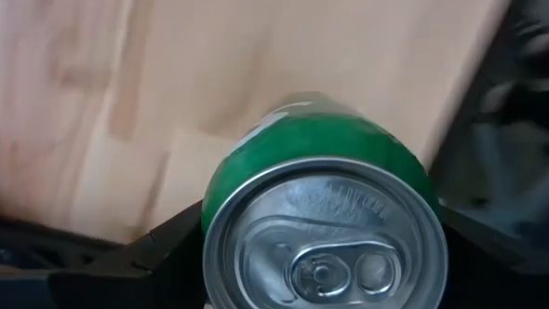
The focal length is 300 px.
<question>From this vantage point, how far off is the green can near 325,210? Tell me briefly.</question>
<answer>The green can near 325,210 has a depth from the camera of 69 mm.</answer>
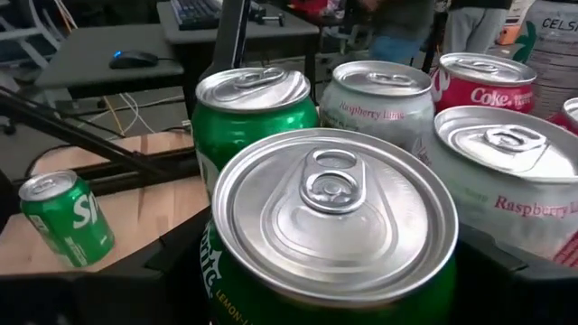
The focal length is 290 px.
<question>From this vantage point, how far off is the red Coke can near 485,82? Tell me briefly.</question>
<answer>The red Coke can near 485,82 has a depth from the camera of 165 mm.</answer>
